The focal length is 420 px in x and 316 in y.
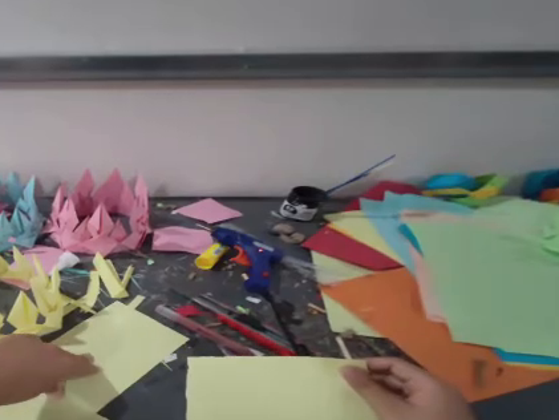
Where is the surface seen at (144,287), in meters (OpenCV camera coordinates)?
(-0.149, 0.118, 0.497)

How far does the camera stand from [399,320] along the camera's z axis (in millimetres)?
567

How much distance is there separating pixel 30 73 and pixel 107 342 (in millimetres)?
792

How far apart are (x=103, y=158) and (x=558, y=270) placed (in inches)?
25.62

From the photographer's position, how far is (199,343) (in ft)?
1.41

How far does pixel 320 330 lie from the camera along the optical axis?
0.51 meters

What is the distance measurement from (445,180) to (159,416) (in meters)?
0.69

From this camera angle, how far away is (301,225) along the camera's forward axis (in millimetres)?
732

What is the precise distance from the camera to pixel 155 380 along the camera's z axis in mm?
367

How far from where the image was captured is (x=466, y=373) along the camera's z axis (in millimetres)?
513

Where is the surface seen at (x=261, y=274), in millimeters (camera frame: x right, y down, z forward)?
(-17, 102, 558)

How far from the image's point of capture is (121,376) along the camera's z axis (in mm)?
358

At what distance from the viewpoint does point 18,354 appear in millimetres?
252

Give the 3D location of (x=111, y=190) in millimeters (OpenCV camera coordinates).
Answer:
(-237, -50, 625)

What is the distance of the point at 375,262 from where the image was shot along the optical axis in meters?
0.67
